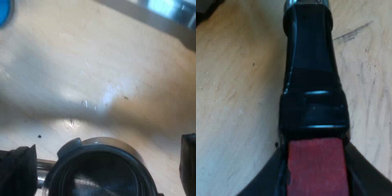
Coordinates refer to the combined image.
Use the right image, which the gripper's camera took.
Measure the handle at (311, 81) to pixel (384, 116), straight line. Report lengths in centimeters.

15.3 centimeters.

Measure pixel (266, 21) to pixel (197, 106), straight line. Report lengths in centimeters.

12.4 centimeters.

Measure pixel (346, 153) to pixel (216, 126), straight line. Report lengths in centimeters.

15.7 centimeters.

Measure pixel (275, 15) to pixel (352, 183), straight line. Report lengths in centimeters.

25.2 centimeters.

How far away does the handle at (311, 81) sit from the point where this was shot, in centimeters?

9.7 centimeters.

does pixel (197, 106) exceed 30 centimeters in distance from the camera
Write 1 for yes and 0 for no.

0

